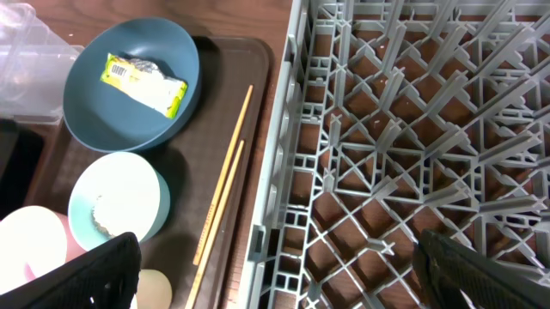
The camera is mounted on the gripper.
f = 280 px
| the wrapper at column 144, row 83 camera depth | 38 cm |
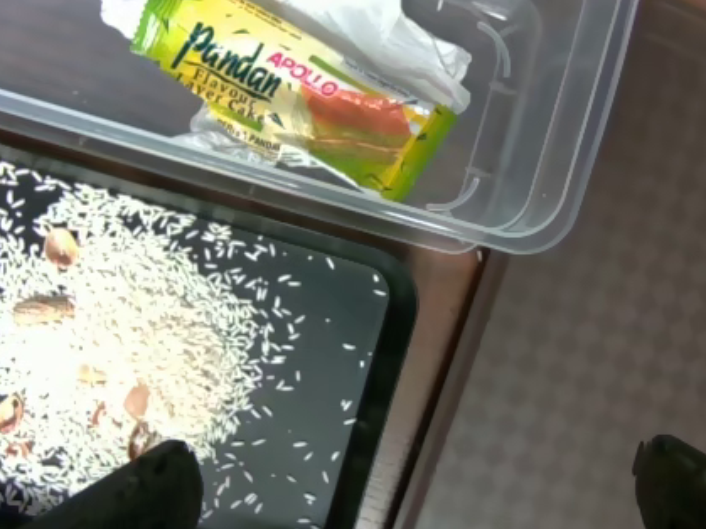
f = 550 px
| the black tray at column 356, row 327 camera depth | 29 cm |
